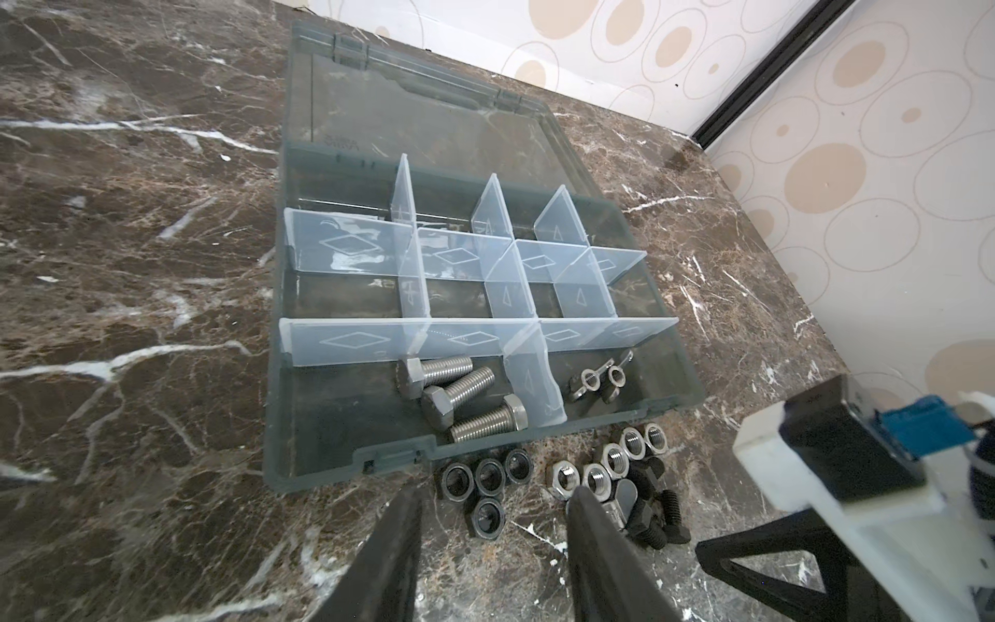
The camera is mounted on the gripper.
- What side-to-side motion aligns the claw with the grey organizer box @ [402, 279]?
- left by 6.3 centimetres
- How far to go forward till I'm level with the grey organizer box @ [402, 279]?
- 17.4 centimetres
